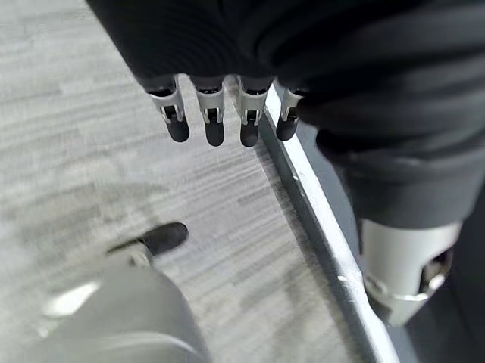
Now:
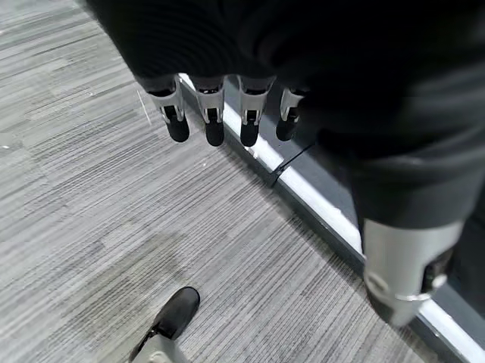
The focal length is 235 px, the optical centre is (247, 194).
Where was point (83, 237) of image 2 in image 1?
[59, 87]
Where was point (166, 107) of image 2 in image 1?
on the gripper
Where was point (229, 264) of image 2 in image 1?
[187, 171]
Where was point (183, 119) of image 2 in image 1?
on the gripper
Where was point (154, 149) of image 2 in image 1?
hidden
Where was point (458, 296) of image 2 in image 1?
[361, 265]
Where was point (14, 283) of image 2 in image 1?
out of view
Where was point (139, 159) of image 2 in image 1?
hidden
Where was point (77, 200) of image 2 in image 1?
[65, 51]
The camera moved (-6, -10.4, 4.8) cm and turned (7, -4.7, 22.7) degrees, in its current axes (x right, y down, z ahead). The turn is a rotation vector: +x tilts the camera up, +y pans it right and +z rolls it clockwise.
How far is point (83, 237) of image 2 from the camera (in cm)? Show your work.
In image 1: (59, 87)
Lens distortion: small
Corrected for the turn = (59, 87) rotated by (-7, 4.7, -22.7) degrees = (74, 193)
Disparity in y = 193 − 237 = -44 px
Pixels from centre = 193 − 194 = -1 px
Depth = (focal length × move down − pixels from centre × move ahead) ÷ disparity = (235 × (-10.4) − (-1) × 4.8) ÷ (-44) = (-2444 − (-4.8)) ÷ (-44) = -2439.2 ÷ (-44) = 55.4 cm
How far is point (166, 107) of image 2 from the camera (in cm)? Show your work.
In image 1: it moves with the camera, so can't triangulate
Estimated depth ≈ 15.3 cm
